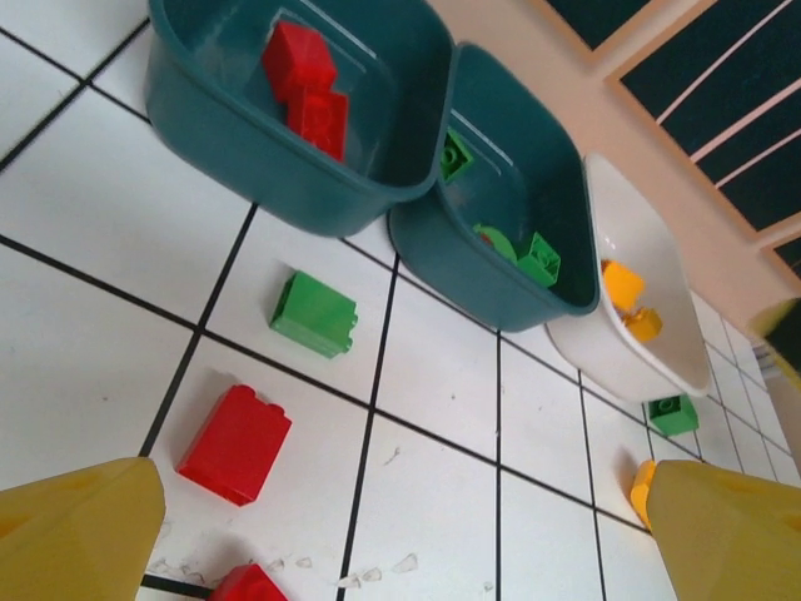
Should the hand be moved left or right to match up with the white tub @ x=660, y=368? Easy: right.
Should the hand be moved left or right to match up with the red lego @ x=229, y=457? Easy: left.
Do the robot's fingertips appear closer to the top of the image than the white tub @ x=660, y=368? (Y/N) N.
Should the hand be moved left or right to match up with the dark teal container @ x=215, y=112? Easy: left.
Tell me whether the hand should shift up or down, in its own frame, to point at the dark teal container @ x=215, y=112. It's up.
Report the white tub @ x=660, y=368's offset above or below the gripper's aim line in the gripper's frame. The up/down offset of the white tub @ x=660, y=368 from the tool axis, in gripper coordinates, is 0.141 meters down.
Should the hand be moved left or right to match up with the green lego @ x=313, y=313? Easy: left.
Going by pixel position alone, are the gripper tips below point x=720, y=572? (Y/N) N.
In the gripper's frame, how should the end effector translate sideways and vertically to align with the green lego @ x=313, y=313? Move 0.046 meters to the left and 0.046 meters down.
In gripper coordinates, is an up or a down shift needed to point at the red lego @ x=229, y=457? For pointing at the red lego @ x=229, y=457, the required vertical shift in the gripper's own frame is down.
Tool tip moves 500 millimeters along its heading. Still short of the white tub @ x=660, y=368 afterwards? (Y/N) N
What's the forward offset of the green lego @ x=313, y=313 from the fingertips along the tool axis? 0.157 meters.
